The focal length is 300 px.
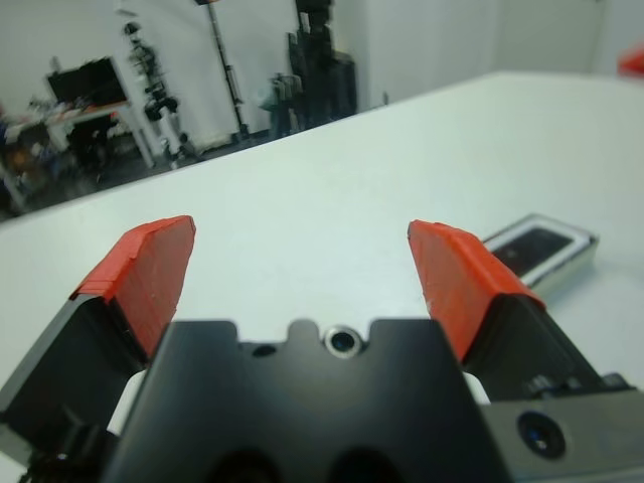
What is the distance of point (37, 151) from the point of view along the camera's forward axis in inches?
96.89

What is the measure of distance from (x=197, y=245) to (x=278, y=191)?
0.138 meters

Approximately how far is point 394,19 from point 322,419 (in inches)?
100.75

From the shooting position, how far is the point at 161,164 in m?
2.710

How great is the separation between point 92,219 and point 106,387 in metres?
0.449

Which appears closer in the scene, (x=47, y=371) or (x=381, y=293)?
(x=47, y=371)

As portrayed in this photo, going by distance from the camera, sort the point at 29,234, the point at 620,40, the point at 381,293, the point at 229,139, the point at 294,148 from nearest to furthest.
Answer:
the point at 381,293 → the point at 29,234 → the point at 294,148 → the point at 620,40 → the point at 229,139

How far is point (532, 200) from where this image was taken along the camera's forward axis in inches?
11.86

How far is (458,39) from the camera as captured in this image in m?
2.057

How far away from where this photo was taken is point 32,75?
8.366 feet

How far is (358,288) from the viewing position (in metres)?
0.239

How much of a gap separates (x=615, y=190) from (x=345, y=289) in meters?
0.298

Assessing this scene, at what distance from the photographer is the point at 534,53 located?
1.912 meters

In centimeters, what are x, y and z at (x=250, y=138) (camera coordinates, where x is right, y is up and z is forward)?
(-48.7, 106.2, 280.4)

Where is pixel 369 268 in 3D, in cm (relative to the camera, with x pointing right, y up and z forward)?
(5.7, -1.3, 25.7)

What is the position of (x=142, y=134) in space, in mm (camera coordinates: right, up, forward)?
(-1378, 1021, 2598)

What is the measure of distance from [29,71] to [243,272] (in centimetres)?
359.6

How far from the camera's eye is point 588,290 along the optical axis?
0.201 metres

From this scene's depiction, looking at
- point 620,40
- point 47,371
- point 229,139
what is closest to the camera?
point 47,371

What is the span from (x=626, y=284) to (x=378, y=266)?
166 mm

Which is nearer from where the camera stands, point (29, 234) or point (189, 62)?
point (29, 234)

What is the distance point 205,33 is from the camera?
242.2 centimetres
